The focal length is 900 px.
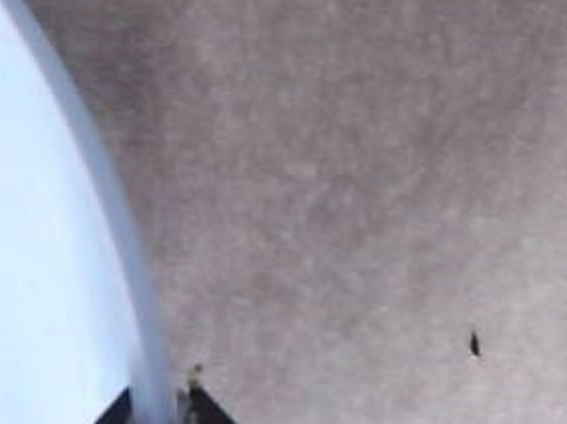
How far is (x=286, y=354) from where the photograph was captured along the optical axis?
0.844 feet

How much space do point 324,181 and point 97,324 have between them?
0.12 m

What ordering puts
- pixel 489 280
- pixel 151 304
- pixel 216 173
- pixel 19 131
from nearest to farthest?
1. pixel 151 304
2. pixel 19 131
3. pixel 489 280
4. pixel 216 173

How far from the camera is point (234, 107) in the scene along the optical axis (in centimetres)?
26.0

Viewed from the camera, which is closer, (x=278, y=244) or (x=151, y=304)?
(x=151, y=304)

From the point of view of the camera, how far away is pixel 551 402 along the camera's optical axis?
23.8 cm

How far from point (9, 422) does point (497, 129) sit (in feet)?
0.47

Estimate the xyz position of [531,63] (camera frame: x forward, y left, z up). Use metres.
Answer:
(0.238, -0.061, 0.037)

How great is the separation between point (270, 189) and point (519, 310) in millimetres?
73

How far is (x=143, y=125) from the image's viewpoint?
268 mm

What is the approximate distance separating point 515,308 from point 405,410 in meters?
0.04

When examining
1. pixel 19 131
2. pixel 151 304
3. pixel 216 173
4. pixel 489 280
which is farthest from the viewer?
pixel 216 173

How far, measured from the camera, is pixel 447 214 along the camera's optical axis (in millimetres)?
244

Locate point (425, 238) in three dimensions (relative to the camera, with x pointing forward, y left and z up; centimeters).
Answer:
(24.6, -3.7, -0.7)

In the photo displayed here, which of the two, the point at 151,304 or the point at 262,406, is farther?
the point at 262,406

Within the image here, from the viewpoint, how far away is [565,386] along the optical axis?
0.24 metres

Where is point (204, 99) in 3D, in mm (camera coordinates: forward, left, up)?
(263, 23, 33)

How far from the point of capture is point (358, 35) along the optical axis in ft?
0.82

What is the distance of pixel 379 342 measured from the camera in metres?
0.25

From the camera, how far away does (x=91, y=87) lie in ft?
0.89

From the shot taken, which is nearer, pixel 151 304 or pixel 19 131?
pixel 151 304

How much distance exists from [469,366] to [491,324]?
12 mm

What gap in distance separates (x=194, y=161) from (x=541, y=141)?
0.306 ft
